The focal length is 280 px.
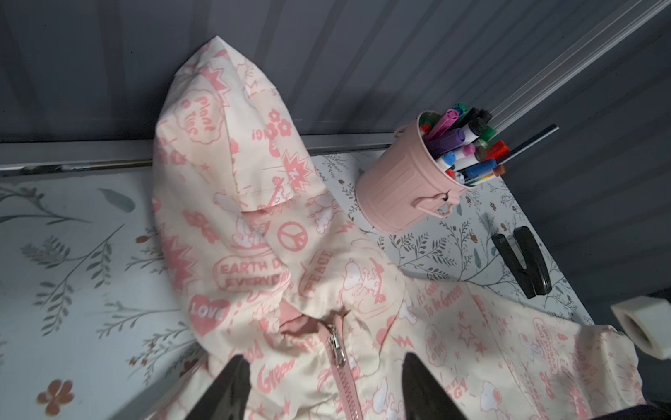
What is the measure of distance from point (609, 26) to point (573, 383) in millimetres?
543

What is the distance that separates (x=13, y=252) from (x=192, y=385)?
145mm

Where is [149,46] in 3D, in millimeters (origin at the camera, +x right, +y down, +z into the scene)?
(-142, -116, 204)

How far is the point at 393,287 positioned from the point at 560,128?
53.8cm

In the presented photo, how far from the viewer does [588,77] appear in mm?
539

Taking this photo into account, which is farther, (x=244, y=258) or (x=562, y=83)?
(x=562, y=83)

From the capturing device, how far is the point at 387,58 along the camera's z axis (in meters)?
0.335

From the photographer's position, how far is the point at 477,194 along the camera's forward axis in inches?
20.65

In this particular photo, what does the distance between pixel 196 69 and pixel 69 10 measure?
0.075 meters

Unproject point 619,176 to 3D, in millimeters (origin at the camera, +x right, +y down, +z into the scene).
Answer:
(511, -58, 529)

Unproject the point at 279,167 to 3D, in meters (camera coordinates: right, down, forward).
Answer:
(-0.054, -0.038, 0.262)

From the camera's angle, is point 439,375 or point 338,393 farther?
point 439,375

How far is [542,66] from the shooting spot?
0.546 metres

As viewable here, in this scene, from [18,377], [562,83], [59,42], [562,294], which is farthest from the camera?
[562,83]

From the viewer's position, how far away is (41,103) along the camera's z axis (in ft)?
0.666

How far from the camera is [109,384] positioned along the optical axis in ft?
0.564

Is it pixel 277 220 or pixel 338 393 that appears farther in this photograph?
pixel 277 220

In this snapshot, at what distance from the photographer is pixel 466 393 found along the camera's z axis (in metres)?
0.305

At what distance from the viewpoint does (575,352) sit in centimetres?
45.7

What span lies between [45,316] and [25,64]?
0.518 ft

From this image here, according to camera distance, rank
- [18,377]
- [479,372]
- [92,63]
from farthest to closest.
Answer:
[479,372], [92,63], [18,377]

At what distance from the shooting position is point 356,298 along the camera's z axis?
26.6 centimetres

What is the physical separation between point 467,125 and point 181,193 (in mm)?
263
